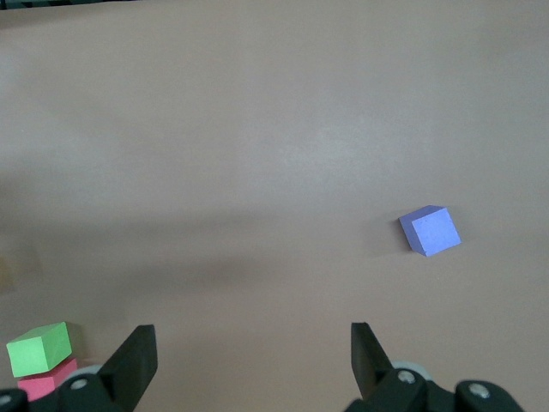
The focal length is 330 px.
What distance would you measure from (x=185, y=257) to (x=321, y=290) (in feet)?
0.80

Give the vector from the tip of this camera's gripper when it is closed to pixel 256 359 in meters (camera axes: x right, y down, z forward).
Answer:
(-0.026, 0.213, 0.431)

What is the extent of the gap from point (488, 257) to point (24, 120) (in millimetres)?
834

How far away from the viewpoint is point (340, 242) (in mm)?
572

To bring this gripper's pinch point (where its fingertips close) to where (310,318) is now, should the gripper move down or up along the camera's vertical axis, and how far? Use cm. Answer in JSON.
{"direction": "down", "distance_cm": 13.6}

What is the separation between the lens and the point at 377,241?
57.0 cm

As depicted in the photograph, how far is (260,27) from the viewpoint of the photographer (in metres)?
0.54

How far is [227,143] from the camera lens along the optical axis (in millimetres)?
562

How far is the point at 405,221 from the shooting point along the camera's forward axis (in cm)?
53.9

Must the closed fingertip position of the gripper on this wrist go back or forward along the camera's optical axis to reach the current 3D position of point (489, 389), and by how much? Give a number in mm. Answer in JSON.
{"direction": "back", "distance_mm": 70}

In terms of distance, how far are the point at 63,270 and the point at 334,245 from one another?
48.3 cm

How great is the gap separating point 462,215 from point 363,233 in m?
0.17

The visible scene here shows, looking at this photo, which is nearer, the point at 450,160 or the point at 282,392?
the point at 450,160

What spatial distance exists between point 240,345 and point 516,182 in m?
0.55

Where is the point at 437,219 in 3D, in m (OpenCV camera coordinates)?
(0.245, 0.018, 0.505)

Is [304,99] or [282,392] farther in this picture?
[282,392]

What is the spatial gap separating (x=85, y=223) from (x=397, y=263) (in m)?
0.55

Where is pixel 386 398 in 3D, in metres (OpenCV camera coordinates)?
(0.031, 0.054, 0.093)

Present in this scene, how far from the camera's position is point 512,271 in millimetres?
569

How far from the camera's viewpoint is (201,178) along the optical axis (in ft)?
1.86

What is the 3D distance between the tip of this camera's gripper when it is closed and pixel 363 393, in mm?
60

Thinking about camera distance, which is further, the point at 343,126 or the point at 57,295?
the point at 57,295

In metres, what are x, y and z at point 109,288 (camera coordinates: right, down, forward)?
(-0.299, 0.146, 0.590)

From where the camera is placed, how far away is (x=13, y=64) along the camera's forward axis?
559 millimetres

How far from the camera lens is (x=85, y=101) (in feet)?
1.84
